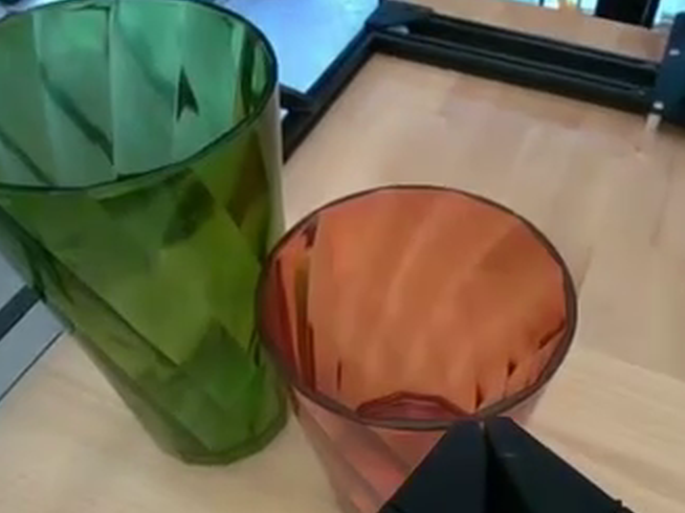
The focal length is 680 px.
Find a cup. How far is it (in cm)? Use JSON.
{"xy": [420, 290], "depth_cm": 23.1}
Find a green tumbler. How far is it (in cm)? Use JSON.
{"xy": [93, 112], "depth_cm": 21.4}
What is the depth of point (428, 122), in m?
0.677
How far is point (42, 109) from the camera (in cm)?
20.4
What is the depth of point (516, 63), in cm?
73.9
